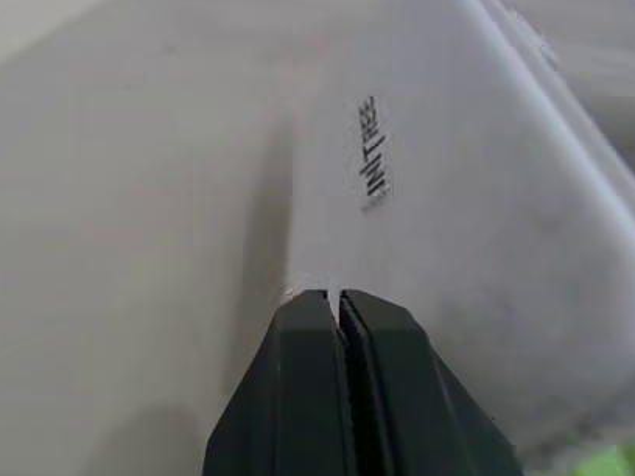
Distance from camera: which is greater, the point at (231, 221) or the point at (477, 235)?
the point at (231, 221)
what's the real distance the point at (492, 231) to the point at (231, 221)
13.1 cm
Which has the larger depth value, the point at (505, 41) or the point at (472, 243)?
the point at (505, 41)
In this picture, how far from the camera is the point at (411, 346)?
7.4 cm
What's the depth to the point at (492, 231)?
9.6 cm
